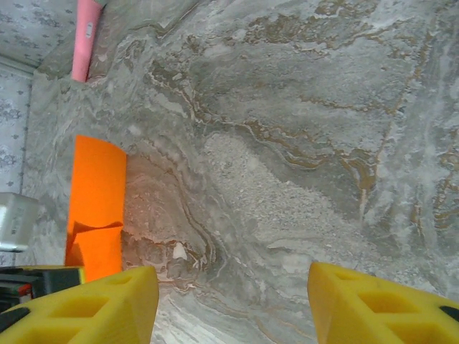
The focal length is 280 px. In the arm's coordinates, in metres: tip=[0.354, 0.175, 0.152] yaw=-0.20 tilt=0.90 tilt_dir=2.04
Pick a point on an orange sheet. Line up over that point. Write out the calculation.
Orange sheet: at (95, 227)
Where the gripper would land: (351, 253)
Error right in the picture ≈ -0.269 m
Error up in the picture ≈ 0.025 m
Picture right, in the arm's axes = (cos(yaw), sin(yaw)) = (cos(-0.20), sin(-0.20)) = (0.980, -0.199)
Picture up, in the arm's axes = (-sin(yaw), cos(yaw)) = (0.199, 0.980)
Move = error right × picture right + error up × picture up = -0.269 × (0.980, -0.199) + 0.025 × (0.199, 0.980) = (-0.259, 0.078) m
Target = tip + move = (0.354, 0.175) + (-0.259, 0.078) = (0.095, 0.253) m
Length of the move = √((-0.259)² + 0.078²) = 0.270 m
Lined up before the move (within 0.02 m)? 0.270 ≥ 0.02, so no
